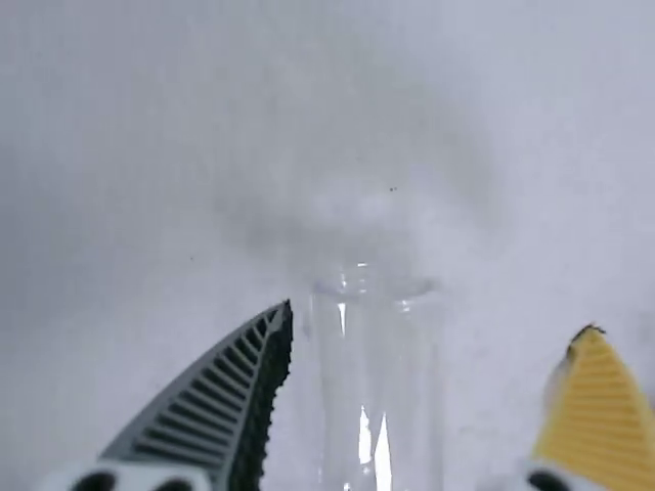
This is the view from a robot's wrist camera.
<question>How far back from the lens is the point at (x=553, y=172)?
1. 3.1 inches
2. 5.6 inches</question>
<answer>2. 5.6 inches</answer>
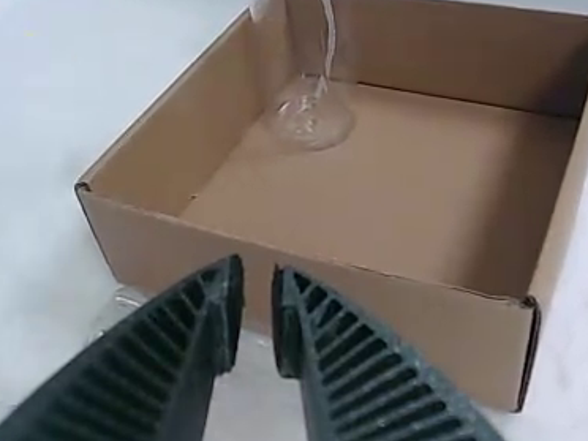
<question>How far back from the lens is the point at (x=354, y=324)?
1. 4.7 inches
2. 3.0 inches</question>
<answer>1. 4.7 inches</answer>
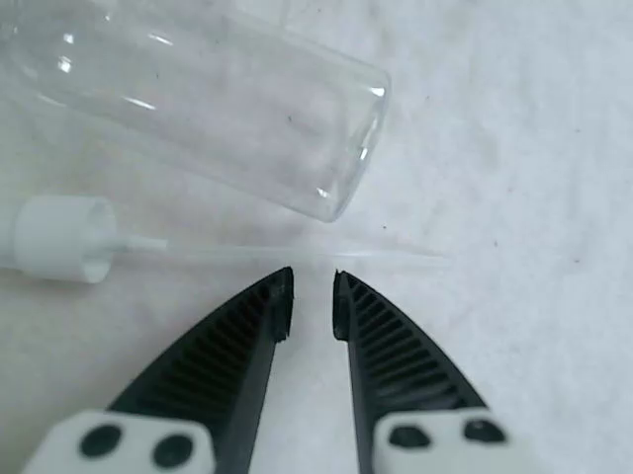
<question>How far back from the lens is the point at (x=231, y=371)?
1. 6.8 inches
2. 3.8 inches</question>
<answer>2. 3.8 inches</answer>
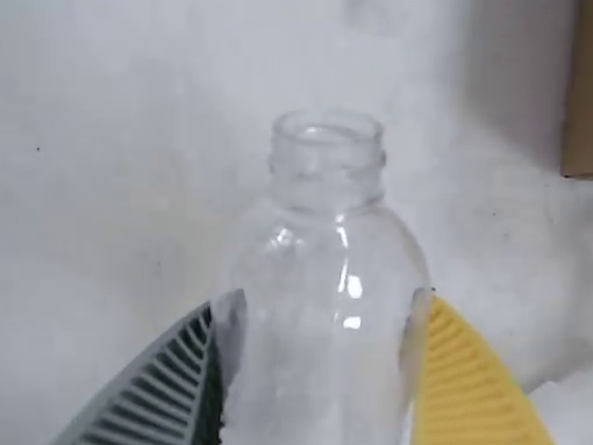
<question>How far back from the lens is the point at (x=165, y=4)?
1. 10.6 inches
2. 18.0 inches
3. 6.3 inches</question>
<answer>3. 6.3 inches</answer>
